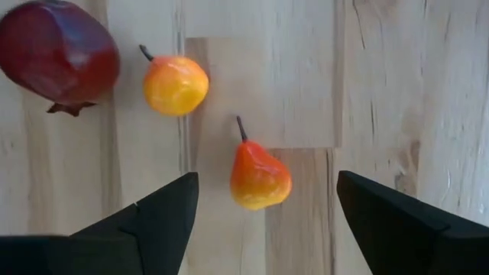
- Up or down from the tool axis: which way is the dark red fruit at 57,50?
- up
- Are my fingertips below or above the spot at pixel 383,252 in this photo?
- above
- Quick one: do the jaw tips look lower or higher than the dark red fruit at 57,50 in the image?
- lower
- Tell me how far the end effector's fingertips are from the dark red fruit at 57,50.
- 4.1 in
